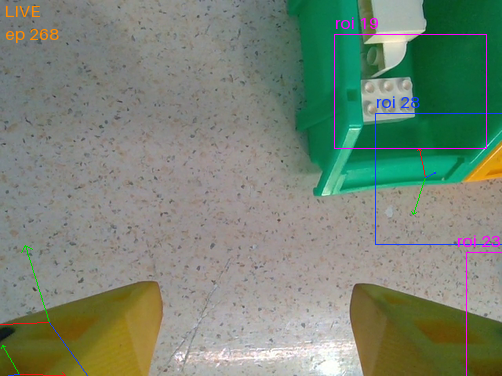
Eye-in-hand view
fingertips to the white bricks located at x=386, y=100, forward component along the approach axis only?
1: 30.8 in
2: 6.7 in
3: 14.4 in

2

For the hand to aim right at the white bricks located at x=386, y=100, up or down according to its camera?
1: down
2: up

2

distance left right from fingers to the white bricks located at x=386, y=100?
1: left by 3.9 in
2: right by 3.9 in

2

